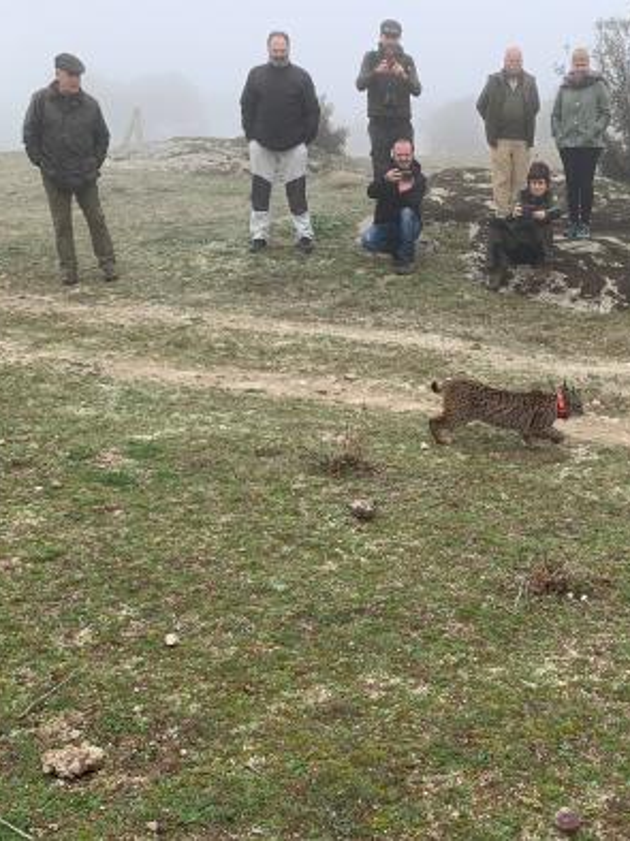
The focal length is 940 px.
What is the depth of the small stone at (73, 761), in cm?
330.9
